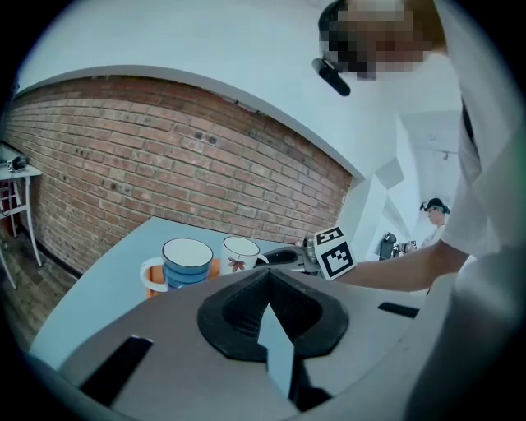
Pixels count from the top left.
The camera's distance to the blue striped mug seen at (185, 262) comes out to 140 millimetres.
